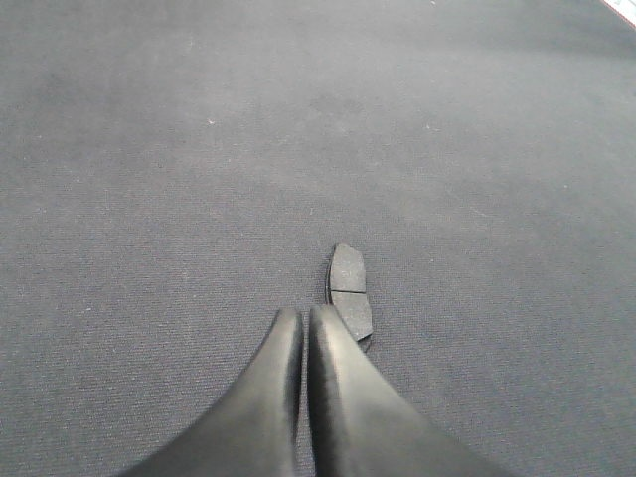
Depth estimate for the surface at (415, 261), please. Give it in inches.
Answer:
18.6 in.
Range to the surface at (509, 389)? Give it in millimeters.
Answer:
397 mm.
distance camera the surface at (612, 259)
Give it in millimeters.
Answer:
520 mm.
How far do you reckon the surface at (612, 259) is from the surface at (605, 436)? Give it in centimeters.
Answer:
20.6 cm.
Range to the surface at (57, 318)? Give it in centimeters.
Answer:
37.0 cm.
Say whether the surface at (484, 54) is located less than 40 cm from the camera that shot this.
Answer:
No.
